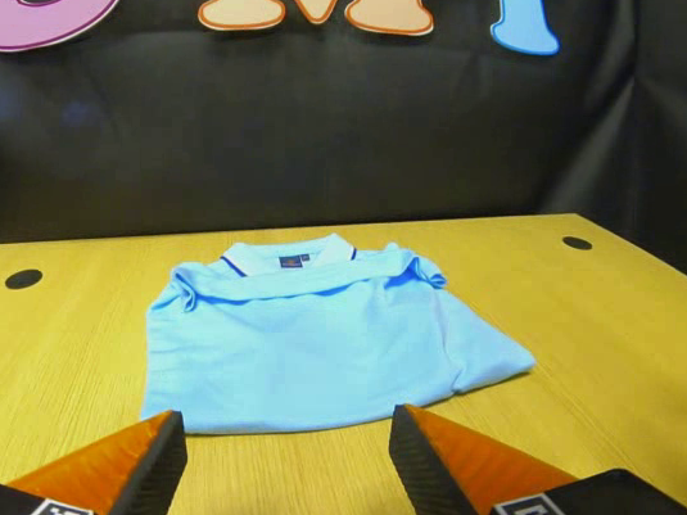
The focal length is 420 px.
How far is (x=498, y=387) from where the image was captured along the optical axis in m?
0.306

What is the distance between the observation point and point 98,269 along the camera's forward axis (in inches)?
18.19

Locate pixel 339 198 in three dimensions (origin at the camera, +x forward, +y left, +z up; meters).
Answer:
(0.616, 0.005, 0.101)

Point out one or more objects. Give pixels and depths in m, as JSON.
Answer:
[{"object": "counter", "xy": [3, 369], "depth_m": 0.261}, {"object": "shirt", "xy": [311, 349], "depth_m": 0.345}]

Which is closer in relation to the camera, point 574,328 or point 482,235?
point 574,328

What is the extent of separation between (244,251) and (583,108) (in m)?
0.704

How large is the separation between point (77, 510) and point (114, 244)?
55.7 centimetres

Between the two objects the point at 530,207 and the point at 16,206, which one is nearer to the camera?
the point at 16,206

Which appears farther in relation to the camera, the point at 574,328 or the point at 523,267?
the point at 523,267

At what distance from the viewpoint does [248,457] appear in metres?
0.234

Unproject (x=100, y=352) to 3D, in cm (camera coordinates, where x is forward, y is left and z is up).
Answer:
(30.9, 21.2, -9.8)

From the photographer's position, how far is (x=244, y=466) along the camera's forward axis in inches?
8.90

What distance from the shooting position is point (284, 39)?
478 millimetres

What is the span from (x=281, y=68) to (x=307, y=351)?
16.27 inches

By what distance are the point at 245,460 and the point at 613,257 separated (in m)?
0.595

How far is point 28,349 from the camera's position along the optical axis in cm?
29.3

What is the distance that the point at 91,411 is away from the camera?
0.243 metres

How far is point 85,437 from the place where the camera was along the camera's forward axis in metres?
0.219
